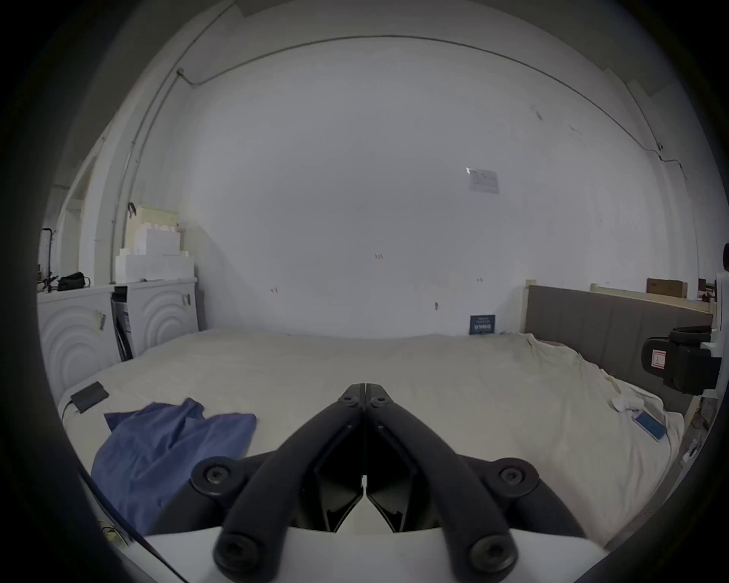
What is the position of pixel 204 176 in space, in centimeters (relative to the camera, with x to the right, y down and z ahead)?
(-126.6, -91.7, 122.3)

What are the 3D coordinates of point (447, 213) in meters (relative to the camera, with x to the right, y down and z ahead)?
(0.480, -0.464, 1.154)

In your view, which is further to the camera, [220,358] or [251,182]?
[251,182]

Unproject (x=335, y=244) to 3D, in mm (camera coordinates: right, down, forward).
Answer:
(-172, -276, 1214)

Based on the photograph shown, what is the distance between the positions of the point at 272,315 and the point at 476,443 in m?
1.26

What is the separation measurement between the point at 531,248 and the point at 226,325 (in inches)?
84.65

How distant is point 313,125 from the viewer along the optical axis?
3.741ft

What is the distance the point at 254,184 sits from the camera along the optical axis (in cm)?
120.6

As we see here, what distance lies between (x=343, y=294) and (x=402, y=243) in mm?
444

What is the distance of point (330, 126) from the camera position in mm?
1136

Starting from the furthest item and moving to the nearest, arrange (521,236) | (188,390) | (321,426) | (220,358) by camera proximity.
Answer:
(521,236)
(220,358)
(188,390)
(321,426)

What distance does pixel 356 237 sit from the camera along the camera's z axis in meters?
1.20

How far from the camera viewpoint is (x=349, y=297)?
1236 mm

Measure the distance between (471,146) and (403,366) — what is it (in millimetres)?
1392

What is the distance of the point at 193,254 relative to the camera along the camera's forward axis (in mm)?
1289

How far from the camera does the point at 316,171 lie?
3.856ft

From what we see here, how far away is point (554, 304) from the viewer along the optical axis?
2.671 ft

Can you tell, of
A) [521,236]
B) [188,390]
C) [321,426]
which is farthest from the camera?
[521,236]

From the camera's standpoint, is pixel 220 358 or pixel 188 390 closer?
pixel 188 390

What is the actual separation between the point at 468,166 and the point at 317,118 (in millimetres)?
1057

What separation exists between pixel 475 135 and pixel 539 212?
27.02 inches

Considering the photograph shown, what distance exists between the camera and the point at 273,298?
1.27 metres

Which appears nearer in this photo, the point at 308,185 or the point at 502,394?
the point at 502,394
